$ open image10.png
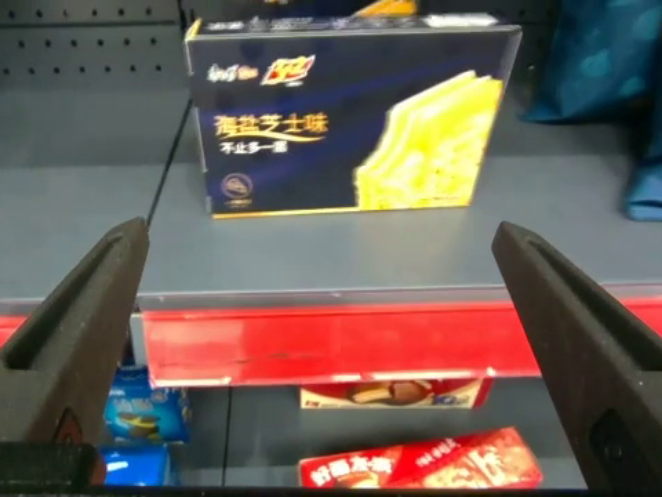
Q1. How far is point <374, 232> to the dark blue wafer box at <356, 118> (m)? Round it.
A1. 0.07

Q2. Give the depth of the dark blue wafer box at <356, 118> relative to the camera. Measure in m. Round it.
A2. 0.25

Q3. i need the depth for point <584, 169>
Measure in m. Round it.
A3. 0.34

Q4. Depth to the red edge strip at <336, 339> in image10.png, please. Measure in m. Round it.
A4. 0.24

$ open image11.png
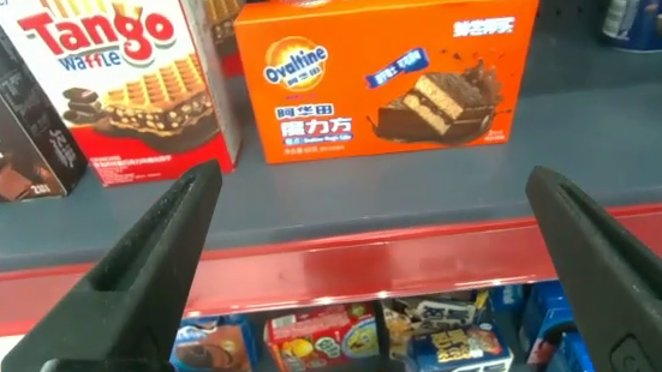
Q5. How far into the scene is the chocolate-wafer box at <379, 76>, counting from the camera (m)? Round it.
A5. 0.24

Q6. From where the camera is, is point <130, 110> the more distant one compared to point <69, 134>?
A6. no

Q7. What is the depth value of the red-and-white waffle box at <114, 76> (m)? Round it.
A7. 0.23

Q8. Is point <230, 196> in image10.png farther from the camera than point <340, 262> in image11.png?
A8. yes

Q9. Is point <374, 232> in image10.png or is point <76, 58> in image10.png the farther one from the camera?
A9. point <76, 58> in image10.png

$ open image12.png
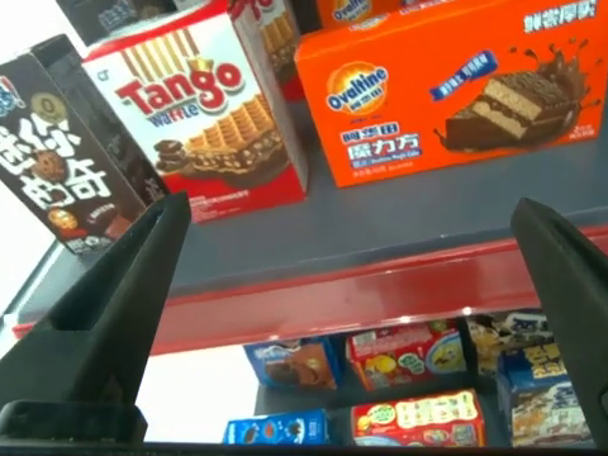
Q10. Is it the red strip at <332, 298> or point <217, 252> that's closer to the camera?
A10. red strip at <332, 298>

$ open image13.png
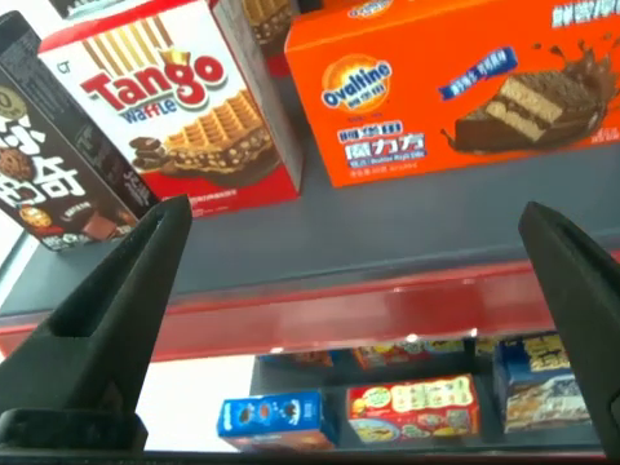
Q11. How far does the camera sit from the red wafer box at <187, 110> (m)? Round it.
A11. 0.24

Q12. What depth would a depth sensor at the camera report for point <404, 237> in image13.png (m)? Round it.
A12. 0.24

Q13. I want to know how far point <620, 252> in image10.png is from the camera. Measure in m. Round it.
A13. 0.27

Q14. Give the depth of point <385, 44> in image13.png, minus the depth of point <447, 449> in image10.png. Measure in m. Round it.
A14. -0.30

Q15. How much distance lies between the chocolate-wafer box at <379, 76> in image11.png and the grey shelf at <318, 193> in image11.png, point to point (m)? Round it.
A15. 0.08

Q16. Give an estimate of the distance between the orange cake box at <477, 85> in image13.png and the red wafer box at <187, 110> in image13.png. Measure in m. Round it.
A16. 0.16

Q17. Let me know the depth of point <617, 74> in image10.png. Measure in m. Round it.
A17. 0.37

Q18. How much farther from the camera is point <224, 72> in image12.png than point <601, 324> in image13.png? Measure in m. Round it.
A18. 0.16

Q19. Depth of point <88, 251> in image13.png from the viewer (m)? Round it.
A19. 0.32

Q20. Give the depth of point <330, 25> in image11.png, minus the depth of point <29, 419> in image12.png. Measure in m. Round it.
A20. 0.16

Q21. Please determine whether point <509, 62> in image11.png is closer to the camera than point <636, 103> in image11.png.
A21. yes

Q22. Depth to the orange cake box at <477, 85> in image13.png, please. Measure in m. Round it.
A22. 0.22

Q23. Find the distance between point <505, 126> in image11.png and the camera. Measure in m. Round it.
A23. 0.27

